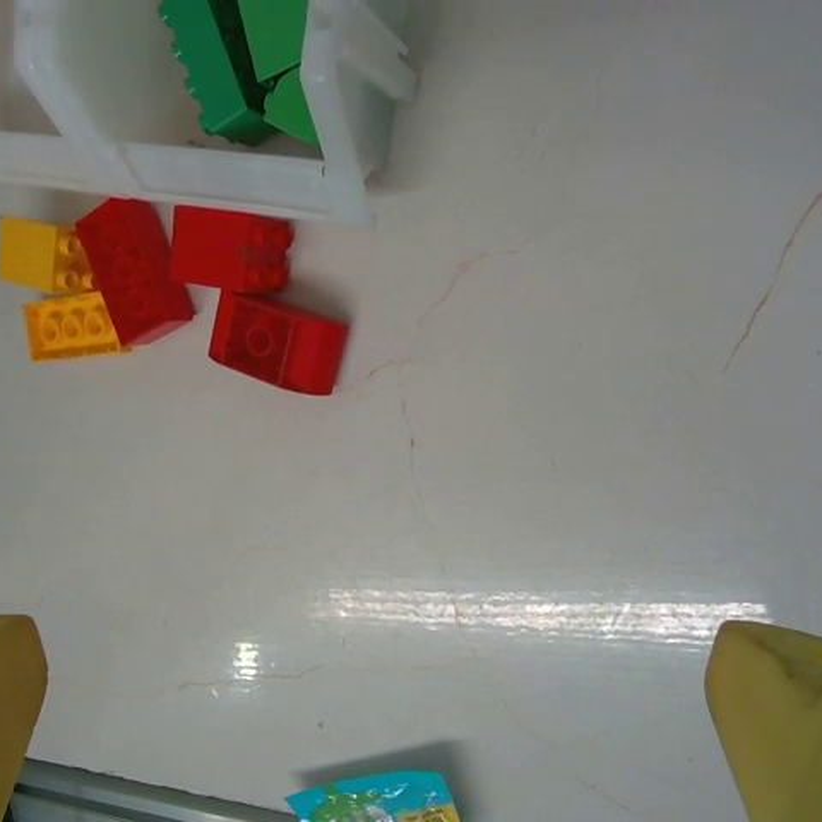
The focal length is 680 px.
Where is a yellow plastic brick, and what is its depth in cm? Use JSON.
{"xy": [40, 256], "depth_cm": 31.7}
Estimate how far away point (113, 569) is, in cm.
37.3
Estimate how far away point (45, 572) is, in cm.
39.7
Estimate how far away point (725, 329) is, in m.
0.233
